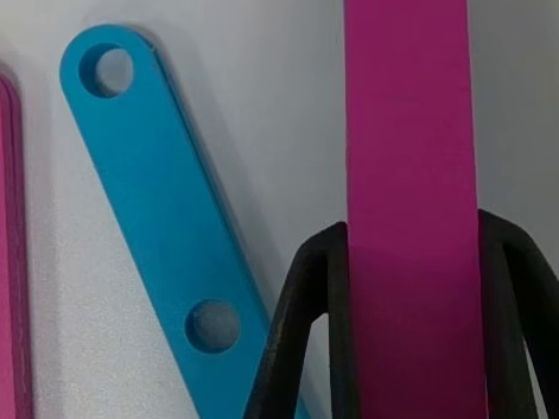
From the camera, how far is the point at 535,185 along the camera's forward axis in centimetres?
14.3

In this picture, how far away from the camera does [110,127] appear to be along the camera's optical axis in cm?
14.7

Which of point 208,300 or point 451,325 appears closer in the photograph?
point 451,325

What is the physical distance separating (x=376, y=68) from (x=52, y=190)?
0.226 feet

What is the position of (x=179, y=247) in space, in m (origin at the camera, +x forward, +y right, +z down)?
(0.145, -0.018, 0.007)

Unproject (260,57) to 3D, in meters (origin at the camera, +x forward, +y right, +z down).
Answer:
(0.152, -0.003, -0.029)

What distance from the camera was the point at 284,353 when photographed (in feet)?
0.35

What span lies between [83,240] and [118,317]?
0.02 meters

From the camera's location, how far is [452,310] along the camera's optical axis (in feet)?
0.38

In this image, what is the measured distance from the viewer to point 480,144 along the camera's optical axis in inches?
5.70

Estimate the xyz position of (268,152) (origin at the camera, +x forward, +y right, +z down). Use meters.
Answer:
(0.150, -0.002, -0.011)

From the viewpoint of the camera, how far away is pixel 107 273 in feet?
0.50

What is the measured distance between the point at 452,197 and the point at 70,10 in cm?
8.5

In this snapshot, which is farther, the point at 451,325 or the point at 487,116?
the point at 487,116

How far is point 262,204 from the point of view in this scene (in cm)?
14.9

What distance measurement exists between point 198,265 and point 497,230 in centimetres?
5.5

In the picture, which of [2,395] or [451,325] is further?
[2,395]

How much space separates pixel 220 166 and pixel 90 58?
3.1 centimetres

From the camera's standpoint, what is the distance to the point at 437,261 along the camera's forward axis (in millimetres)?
119

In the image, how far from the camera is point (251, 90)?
0.497ft
